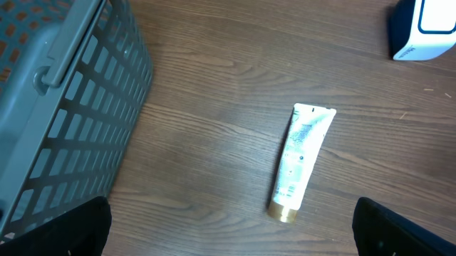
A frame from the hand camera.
Splitting the photo down the middle, which half would be safe to throw away if the tube is needed, right or left? Answer in JSON. Answer: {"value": "left"}
Which way must the camera pan, left or right, for the tube to leave the frame without ever passing the middle? Answer in JSON. Answer: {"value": "left"}
